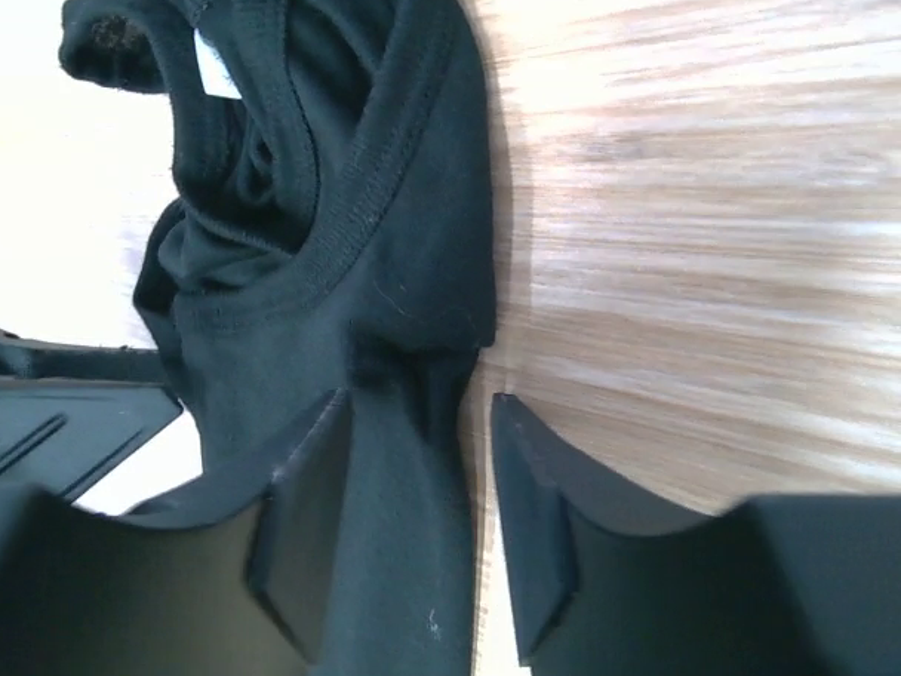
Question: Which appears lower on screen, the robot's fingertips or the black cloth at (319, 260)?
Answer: The robot's fingertips

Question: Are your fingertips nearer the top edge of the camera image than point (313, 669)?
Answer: Yes

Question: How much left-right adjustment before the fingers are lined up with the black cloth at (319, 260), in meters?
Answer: Left: 0.026 m

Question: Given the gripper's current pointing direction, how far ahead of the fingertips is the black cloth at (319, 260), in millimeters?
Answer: 30 mm

